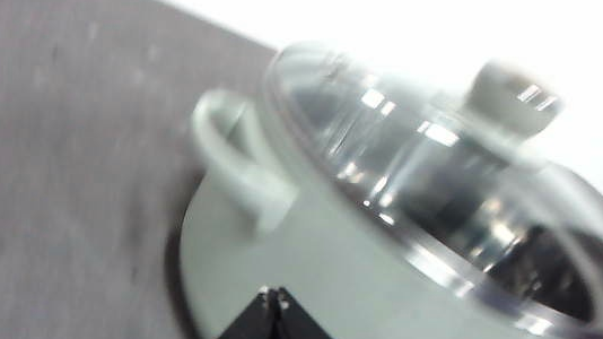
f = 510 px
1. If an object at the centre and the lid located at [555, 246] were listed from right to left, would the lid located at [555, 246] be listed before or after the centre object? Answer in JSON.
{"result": "before"}
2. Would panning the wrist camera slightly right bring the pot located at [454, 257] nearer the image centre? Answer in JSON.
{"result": "yes"}
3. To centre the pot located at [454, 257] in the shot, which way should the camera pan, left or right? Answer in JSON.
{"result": "right"}
